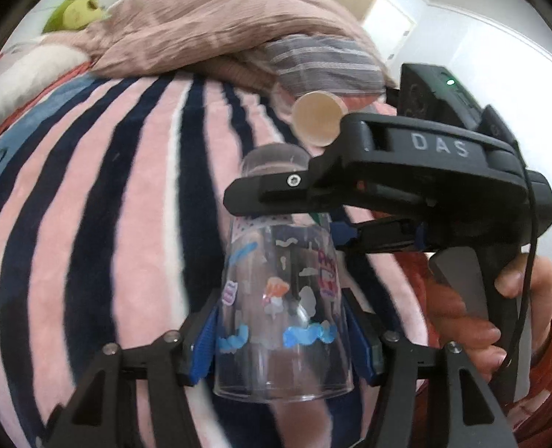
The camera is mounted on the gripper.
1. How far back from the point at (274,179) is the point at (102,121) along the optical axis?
The gap is 8.6 cm.
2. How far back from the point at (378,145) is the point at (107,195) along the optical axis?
The gap is 7.0 cm.
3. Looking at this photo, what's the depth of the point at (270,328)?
About 7.6 cm from the camera.
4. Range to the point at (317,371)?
About 6.9 cm from the camera.
